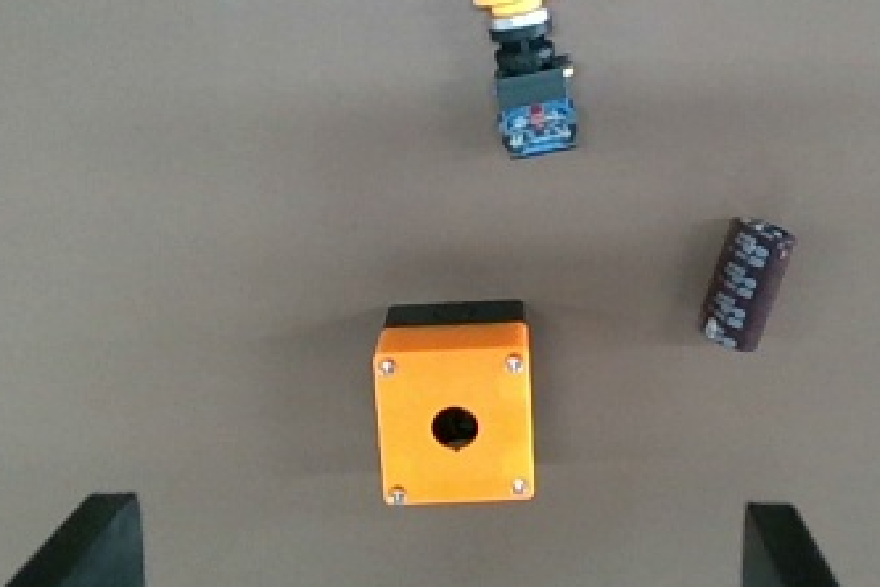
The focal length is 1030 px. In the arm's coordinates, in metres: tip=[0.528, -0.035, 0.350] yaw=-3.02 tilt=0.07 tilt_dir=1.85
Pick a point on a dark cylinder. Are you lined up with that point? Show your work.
Dark cylinder: at (746, 281)
Spot straight below the gripper: (482, 141)
Offset right in the image ~ 0.129 m
Offset up in the image ~ -0.068 m
Image right, in the arm's axes = (cos(yaw), sin(yaw)) = (cos(-3.02), sin(-3.02)) = (-0.993, -0.121)
Image up, in the arm's axes = (-sin(yaw), cos(yaw)) = (0.121, -0.993)
Move = offset right * image right + offset up * image up = 0.129 * (-0.993, -0.121) + (-0.068) * (0.121, -0.993) = (-0.136, 0.052) m
Target = tip + move = (0.528, -0.035) + (-0.136, 0.052) = (0.392, 0.017) m
Distance to move = sqrt((-0.136)**2 + 0.052**2) = 0.146 m
Lined up (within 0.02 m)? 0.146 >= 0.02, so no
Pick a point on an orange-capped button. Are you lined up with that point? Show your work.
Orange-capped button: at (527, 56)
Spot straight below the gripper: (482, 141)
Offset right in the image ~ 0.022 m
Offset up in the image ~ 0.045 m
Image right, in the arm's axes = (cos(yaw), sin(yaw)) = (cos(-3.02), sin(-3.02)) = (-0.993, -0.121)
Image up, in the arm's axes = (-sin(yaw), cos(yaw)) = (0.121, -0.993)
Move = offset right * image right + offset up * image up = 0.022 * (-0.993, -0.121) + 0.045 * (0.121, -0.993) = (-0.016, -0.047) m
Target = tip + move = (0.528, -0.035) + (-0.016, -0.047) = (0.512, -0.082) m
Distance to move = sqrt((-0.016)**2 + (-0.047)**2) = 0.050 m
Lined up (within 0.02 m)? 0.050 >= 0.02, so no
